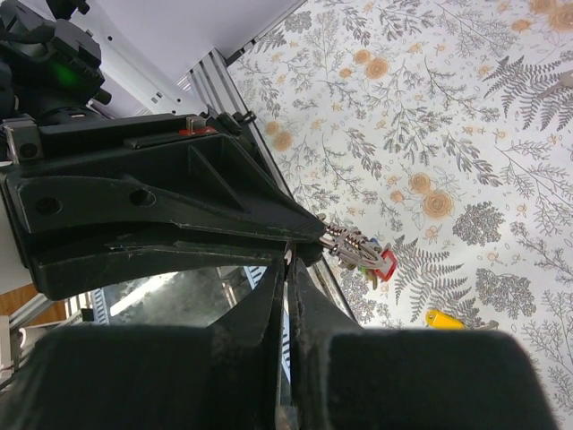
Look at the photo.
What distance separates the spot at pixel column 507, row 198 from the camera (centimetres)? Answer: 45.5
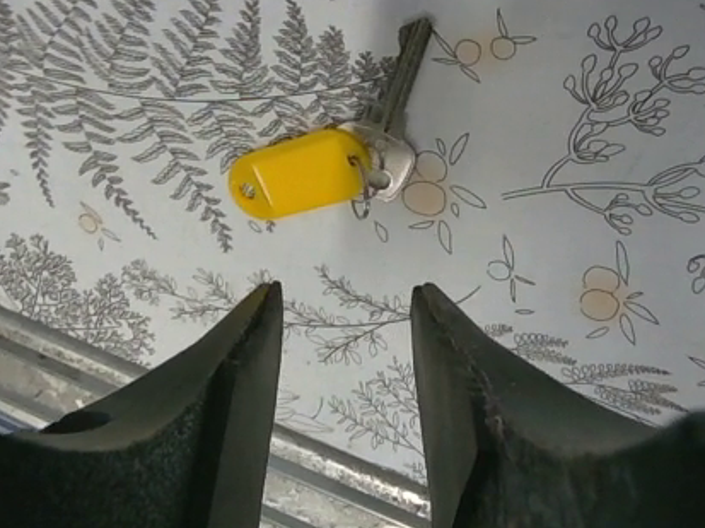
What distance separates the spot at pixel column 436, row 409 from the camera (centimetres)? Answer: 11.2
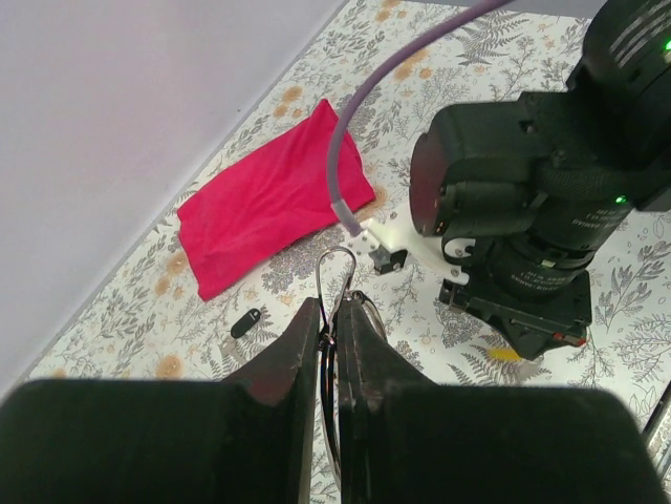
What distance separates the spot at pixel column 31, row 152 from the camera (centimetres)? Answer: 55.9
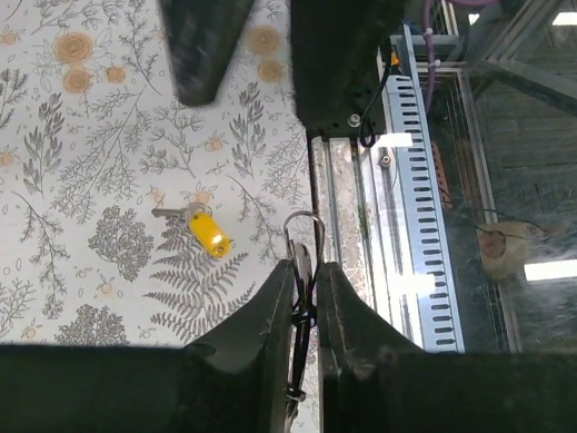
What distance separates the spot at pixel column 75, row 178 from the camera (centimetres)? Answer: 43.3
